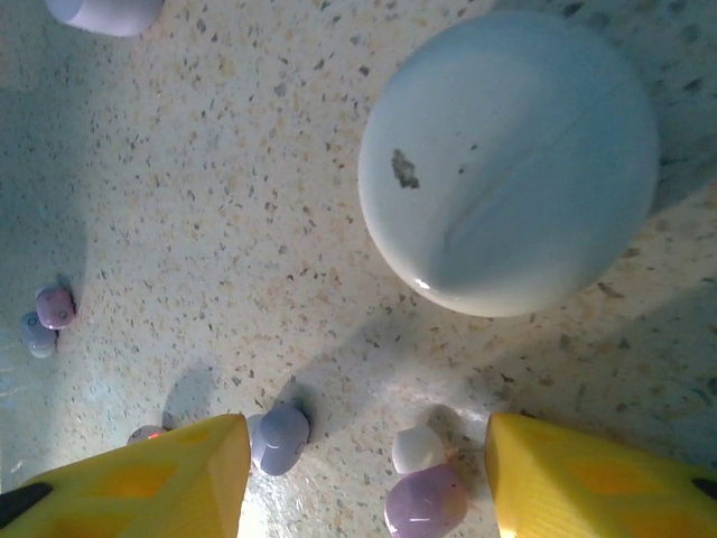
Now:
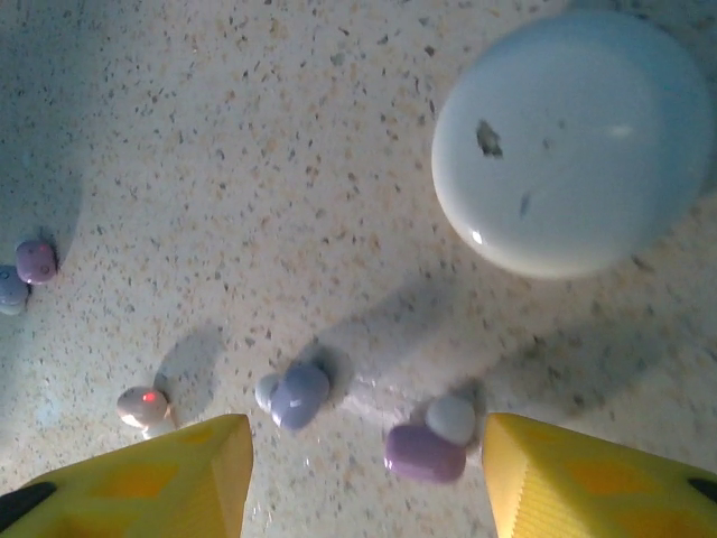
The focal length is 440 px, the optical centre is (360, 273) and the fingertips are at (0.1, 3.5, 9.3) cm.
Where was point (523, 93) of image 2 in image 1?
[433, 114]
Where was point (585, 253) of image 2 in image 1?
[520, 289]
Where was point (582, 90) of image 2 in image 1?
[491, 104]
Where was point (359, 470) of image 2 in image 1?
[347, 514]
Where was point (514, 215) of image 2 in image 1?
[439, 252]
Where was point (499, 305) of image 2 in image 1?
[461, 341]
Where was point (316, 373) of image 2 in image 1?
[296, 413]
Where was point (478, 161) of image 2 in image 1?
[398, 195]
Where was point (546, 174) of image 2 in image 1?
[465, 203]
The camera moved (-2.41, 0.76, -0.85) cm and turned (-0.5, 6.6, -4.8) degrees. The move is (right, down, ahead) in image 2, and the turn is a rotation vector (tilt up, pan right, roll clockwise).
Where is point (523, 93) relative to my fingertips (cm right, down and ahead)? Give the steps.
In image 1: (433, 114)
Lens distortion: small
Without the rotation = (433, 114) rotated by (0.5, -6.6, 4.8) degrees = (395, 116)
Disparity in x = 395 - 523 = -128 px
Pixels from centre = 395 - 360 = 35 px
Depth = (focal length * move right - pixels from centre * move ahead) / disparity = (440 * (-2.41) - 35 * (-0.85)) / (-128) = (-1060.4 - (-29.75)) / (-128) = -1030.65 / (-128) = 8.1 cm
Right of the camera = (x - centre x) * depth / focal length = (523 - 360) * 8.1 / 440 = 3.0 cm
Down from the camera = (y - centre y) * depth / focal length = (93 - 273) * 8.1 / 440 = -3.3 cm
Offset = (right, down, depth) - fingertips = (3.0, -3.3, 8.1) - (0.1, 3.5, 9.3) = (2.9, -6.8, -1.2) cm
Between the fingers? no
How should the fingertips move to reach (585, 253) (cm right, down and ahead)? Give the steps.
In image 1: (520, 289)
Lens distortion: small
Without the rotation = (520, 289) rotated by (0.5, -6.6, 4.8) degrees = (463, 295)
Disparity in x = 463 - 585 = -122 px
Pixels from centre = 463 - 360 = 103 px
Depth = (focal length * move right - pixels from centre * move ahead) / disparity = (440 * (-2.41) - 103 * (-0.85)) / (-122) = (-1060.4 - (-87.55)) / (-122) = -972.85 / (-122) = 8.0 cm
Right of the camera = (x - centre x) * depth / focal length = (585 - 360) * 8.0 / 440 = 4.1 cm
Down from the camera = (y - centre y) * depth / focal length = (253 - 273) * 8.0 / 440 = -0.4 cm
Offset = (right, down, depth) - fingertips = (4.1, -0.4, 8.0) - (0.1, 3.5, 9.3) = (4.0, -3.9, -1.3) cm
Between the fingers? no
